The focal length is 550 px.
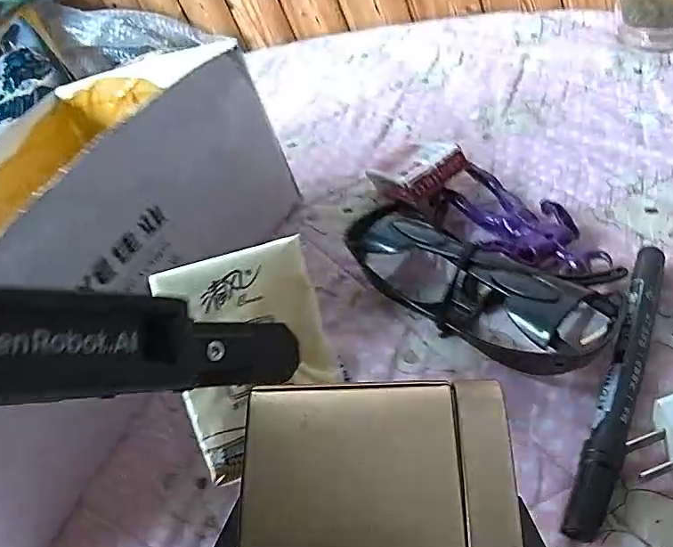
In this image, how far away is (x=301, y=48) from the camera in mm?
660

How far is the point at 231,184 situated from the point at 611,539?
0.253 m

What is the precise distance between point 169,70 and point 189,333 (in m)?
0.288

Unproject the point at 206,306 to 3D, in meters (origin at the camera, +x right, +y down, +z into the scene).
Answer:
(-0.042, 0.010, 0.174)

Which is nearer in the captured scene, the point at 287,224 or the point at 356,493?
the point at 356,493

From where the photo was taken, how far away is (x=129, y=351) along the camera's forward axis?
94mm

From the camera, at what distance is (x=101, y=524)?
8.80 inches

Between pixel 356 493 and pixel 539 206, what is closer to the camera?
pixel 356 493

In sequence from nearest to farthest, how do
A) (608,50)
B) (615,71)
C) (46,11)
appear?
(615,71) → (608,50) → (46,11)

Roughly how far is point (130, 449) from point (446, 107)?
31.7 cm

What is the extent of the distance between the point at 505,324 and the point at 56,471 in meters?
0.217

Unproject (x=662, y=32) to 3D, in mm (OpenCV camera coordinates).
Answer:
(267, -219, 376)

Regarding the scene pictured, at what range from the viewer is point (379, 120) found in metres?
0.416

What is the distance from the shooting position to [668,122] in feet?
0.978

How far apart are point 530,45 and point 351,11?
27.4 cm

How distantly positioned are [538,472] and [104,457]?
8.07 inches

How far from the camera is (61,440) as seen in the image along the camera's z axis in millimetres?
226

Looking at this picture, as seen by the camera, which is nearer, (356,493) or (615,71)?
(356,493)

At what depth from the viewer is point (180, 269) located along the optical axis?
17.7 centimetres

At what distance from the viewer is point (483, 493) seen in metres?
0.089

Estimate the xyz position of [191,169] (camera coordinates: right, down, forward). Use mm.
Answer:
(-75, -55, 276)

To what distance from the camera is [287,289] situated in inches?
7.18

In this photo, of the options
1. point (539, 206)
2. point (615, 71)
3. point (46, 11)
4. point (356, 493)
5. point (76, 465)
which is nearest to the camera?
point (356, 493)
